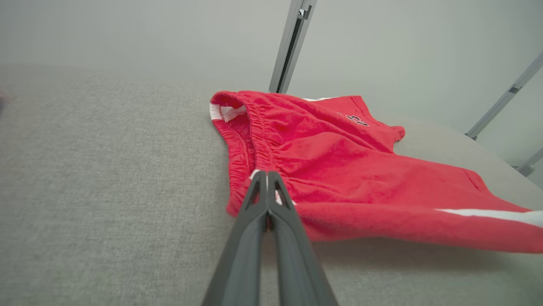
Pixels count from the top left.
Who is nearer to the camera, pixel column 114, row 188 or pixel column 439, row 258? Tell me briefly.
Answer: Pixel column 114, row 188 is closest.
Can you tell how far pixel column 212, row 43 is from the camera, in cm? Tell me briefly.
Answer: 60.4 centimeters, roughly.
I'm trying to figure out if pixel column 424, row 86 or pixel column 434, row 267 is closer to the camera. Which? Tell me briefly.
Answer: Looks like pixel column 434, row 267.
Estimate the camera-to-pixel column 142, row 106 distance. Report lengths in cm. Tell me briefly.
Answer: It's roughly 24.8 centimeters from the lens.
